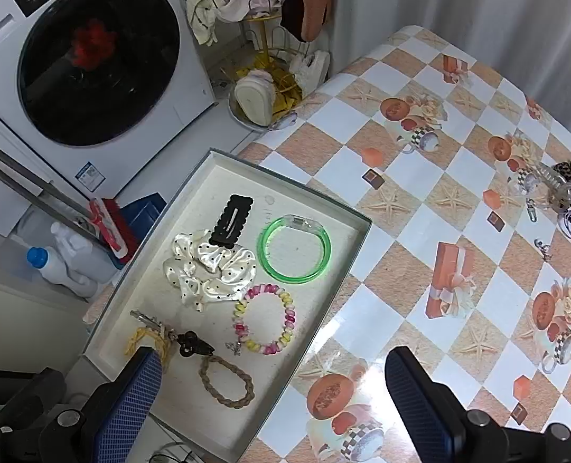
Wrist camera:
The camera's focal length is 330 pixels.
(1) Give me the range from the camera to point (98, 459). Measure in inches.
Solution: Approximately 2.2 inches.
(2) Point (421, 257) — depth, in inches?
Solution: Point (421, 257) sits about 14.0 inches away.
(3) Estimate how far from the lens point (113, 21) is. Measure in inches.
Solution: Depth: 24.0 inches.
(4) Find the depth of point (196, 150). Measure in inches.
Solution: Point (196, 150) sits about 44.7 inches away.
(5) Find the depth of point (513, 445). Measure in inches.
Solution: Its depth is about 2.3 inches.
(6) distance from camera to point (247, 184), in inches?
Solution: 15.6 inches from the camera.
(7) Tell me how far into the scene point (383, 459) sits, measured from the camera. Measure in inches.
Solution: About 10.6 inches from the camera.
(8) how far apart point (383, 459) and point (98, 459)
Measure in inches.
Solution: roughly 12.6 inches
